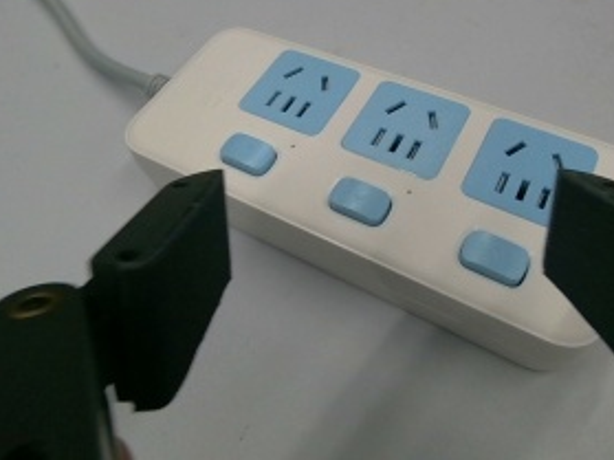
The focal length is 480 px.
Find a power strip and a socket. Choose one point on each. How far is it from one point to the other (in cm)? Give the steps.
Power strip: at (390, 177), depth ≈ 15.1 cm
Socket: at (408, 124), depth ≈ 16.1 cm
Gap in the image plane ≈ 1.9 cm
Depth gap = 16.1 − 15.1 = 1.0 cm
Distance = √(gap in the image plane² + depth gap²) = √(1.9² + 1.0²) = 2.1 cm
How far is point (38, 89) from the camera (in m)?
0.229
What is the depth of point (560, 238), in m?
0.098
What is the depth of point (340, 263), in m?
0.151
